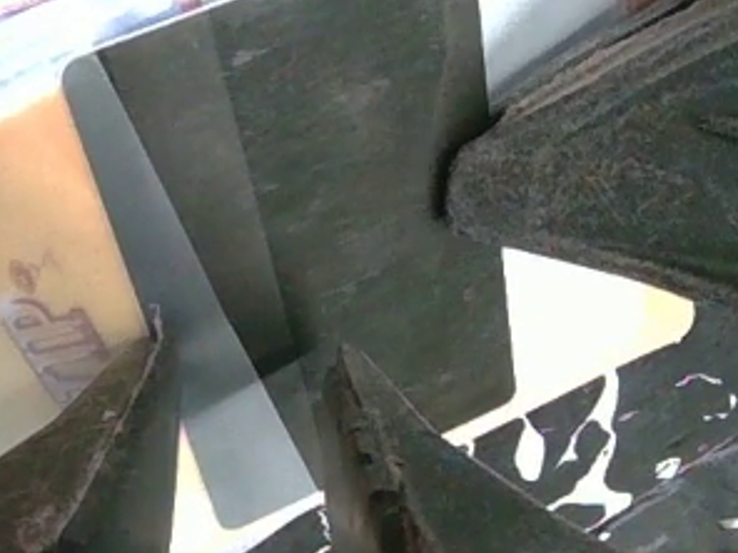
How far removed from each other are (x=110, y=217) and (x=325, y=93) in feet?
0.106

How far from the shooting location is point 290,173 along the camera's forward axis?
0.471 feet

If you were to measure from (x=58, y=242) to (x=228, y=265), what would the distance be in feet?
0.079

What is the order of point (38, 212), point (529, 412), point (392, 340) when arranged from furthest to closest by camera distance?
point (529, 412) → point (392, 340) → point (38, 212)

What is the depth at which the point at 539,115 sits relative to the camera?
13.8 centimetres

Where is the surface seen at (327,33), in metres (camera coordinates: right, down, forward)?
(-0.005, -0.031, 0.137)

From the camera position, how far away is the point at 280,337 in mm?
156

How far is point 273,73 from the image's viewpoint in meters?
0.136

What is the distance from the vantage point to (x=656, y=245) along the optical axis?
14.1cm

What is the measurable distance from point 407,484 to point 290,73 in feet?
0.209

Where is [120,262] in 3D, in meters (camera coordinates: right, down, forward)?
(-0.032, -0.002, 0.138)

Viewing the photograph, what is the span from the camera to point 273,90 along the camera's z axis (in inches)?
5.39

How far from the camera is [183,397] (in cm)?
15.3

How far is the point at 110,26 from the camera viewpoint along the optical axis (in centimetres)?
12.4

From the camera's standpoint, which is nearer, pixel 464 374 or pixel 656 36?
pixel 656 36

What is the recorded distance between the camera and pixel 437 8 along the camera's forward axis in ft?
0.467

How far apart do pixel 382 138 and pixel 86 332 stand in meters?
0.048

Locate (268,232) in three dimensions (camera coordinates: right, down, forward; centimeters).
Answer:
(-1.4, -0.6, 14.7)

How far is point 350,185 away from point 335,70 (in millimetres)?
17

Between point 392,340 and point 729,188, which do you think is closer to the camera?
point 729,188

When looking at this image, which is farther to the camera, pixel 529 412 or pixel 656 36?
pixel 529 412

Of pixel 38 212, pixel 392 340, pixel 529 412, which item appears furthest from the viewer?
pixel 529 412
